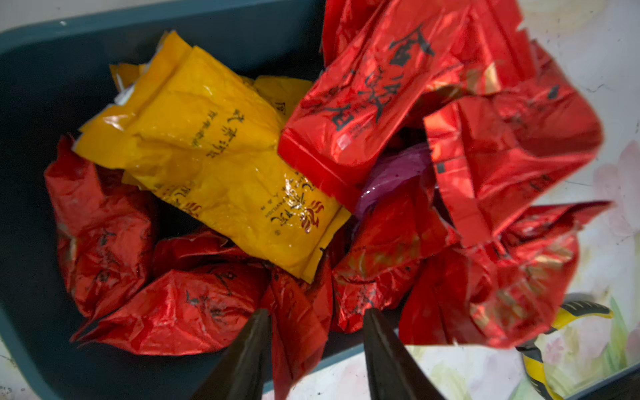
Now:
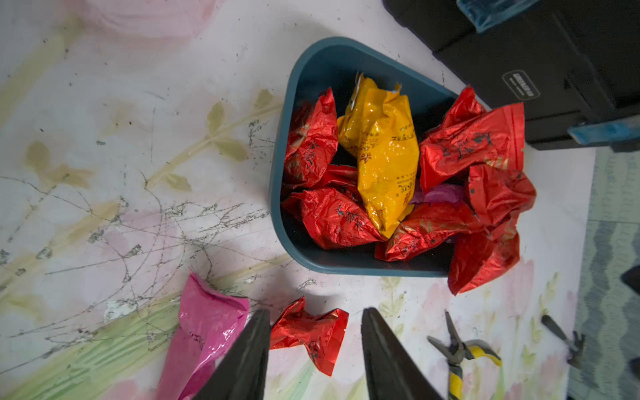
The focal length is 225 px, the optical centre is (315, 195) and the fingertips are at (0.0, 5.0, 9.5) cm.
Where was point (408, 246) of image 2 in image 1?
[359, 304]
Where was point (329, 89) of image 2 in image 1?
[60, 143]
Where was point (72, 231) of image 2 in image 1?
out of view
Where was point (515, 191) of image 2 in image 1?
[544, 145]
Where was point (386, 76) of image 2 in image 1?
[153, 36]
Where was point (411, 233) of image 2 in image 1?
[355, 280]
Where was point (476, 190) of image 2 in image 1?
[450, 163]
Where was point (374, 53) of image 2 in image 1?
[78, 24]
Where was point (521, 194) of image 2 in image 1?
[559, 155]
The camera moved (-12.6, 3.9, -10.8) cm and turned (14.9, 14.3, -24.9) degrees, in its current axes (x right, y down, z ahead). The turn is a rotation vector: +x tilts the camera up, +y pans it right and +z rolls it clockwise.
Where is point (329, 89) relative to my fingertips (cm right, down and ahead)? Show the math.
Same point in image 1: (60, 143)
Lens distortion: small
Corrected for the turn = (60, 143) rotated by (-14.9, -14.3, 24.9) degrees = (-22, 51)
Shift in x = -22 - 329 = -351 px
Pixels from centre = -22 - 315 = -337 px
Depth = (focal length * move right - pixels from centre * move ahead) / shift = (225 * (-12.6) - (-337) * (-10.8)) / (-351) = (-2835 - 3639.6) / (-351) = -6474.6 / (-351) = 18.4 cm
Right of the camera: about 1.1 cm
Down from the camera: about -8.1 cm
From the fingertips = (right, down, depth) - fingertips = (1.1, -8.1, 18.4) - (0.0, 5.0, 9.5) = (1.1, -13.1, 8.9) cm
Is that point where the fingertips would close? no
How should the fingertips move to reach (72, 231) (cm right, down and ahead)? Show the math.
Same point in image 1: out of view, so can't triangulate
Estimated depth: about 15.6 cm
Right of the camera: about -17.0 cm
Down from the camera: about 2.4 cm
From the fingertips = (right, down, depth) - fingertips = (-17.0, 2.4, 15.6) - (0.0, 5.0, 9.5) = (-17.0, -2.6, 6.1) cm
Is that point where the fingertips would close? no
